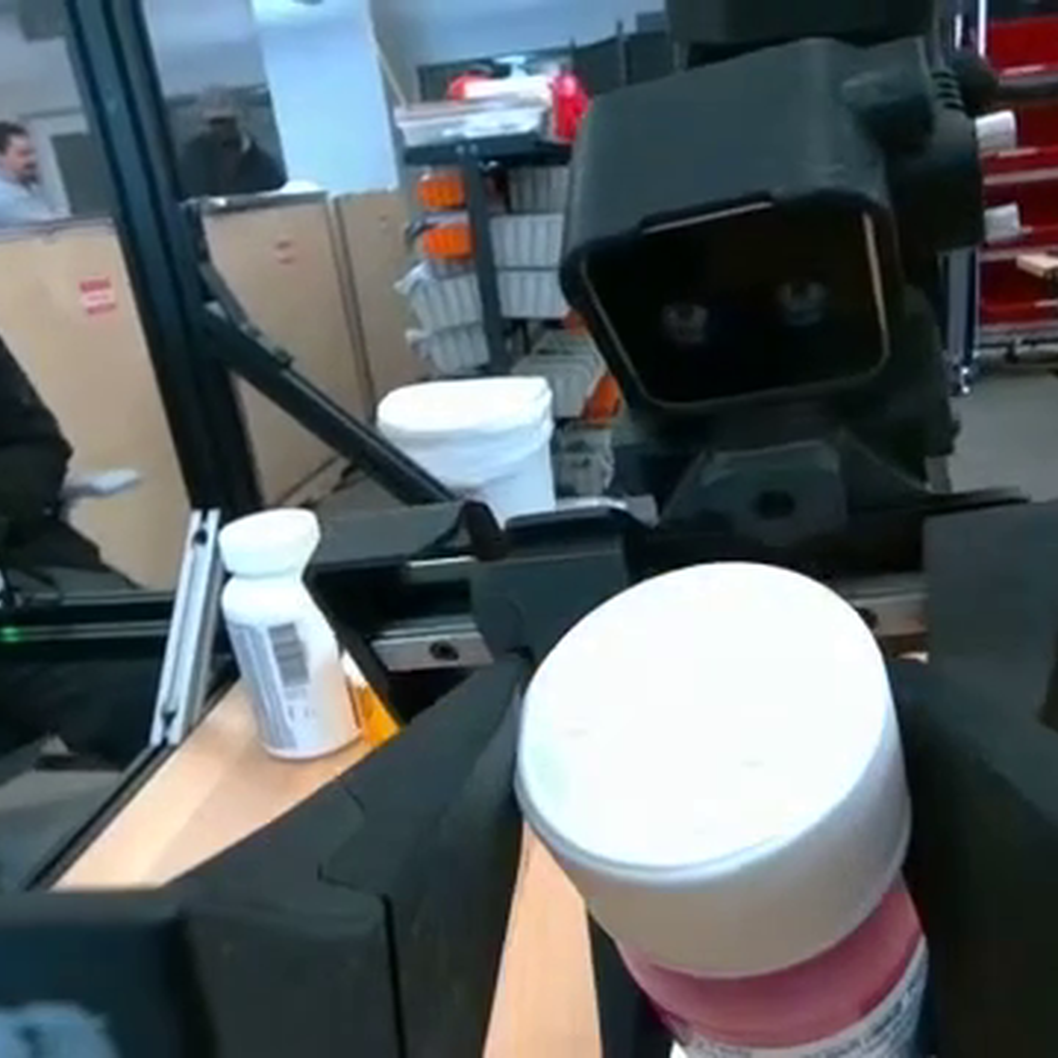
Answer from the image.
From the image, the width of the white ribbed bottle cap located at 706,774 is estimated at 3.5 cm.
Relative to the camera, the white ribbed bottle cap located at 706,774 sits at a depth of 8.5 cm.
